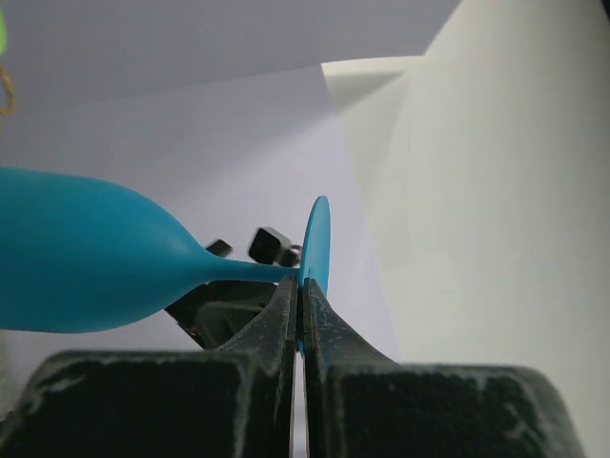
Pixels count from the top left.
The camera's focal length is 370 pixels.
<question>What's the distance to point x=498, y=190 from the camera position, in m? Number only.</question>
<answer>1.148</answer>
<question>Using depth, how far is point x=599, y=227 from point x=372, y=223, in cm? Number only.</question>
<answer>78.7</answer>
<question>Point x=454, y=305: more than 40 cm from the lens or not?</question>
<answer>Yes.</answer>
